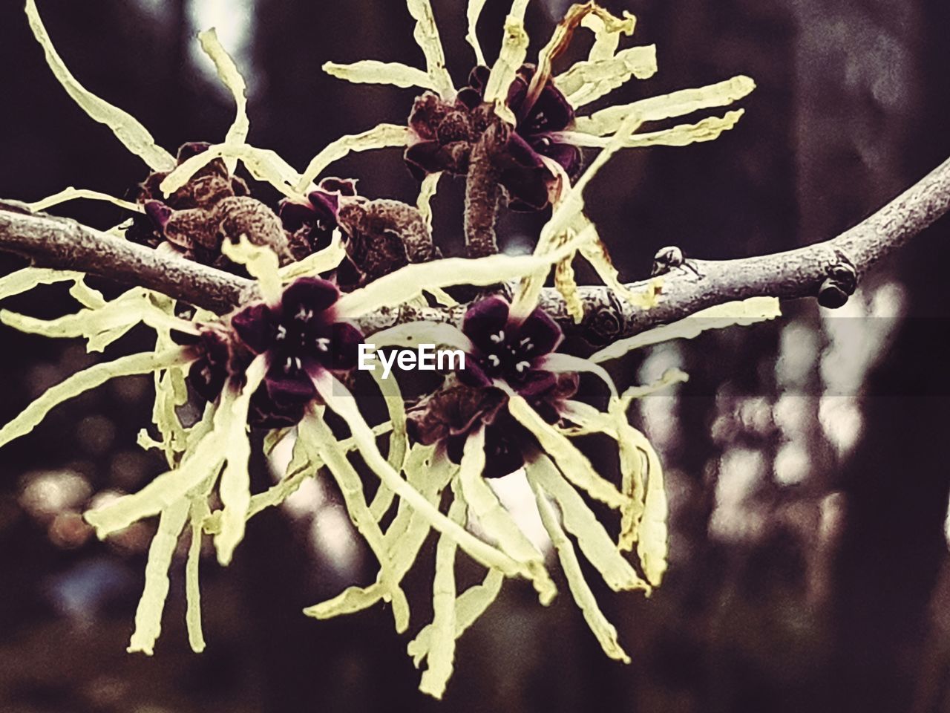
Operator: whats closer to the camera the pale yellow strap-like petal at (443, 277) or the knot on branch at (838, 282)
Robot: the pale yellow strap-like petal
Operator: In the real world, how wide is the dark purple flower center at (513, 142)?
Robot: ~0.012 m
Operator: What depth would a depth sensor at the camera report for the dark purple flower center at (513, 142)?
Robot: ~0.095 m
